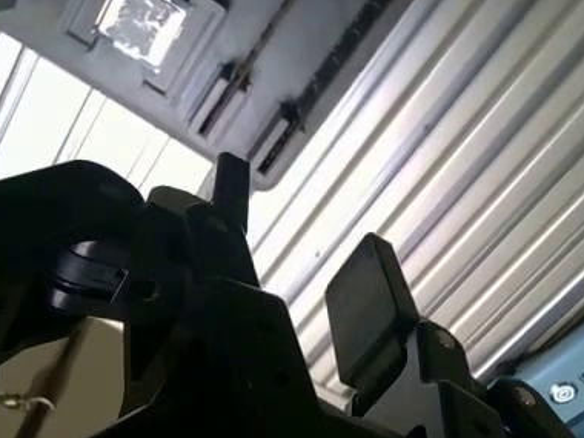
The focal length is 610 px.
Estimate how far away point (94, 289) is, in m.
0.099
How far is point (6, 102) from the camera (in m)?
0.328
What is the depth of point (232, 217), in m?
0.122
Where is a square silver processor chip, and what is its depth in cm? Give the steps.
Position in the image: (143, 17)
Edges: (109, 0), (174, 39)
Size in the image = sqrt((174 - 109)**2 + (39 - 0)**2) = 76 px
Actual size ~ 3.4 cm
Distance from the camera = focal length * actual size / size in the image = 610 * 3.4 / 76 = 27.3 cm
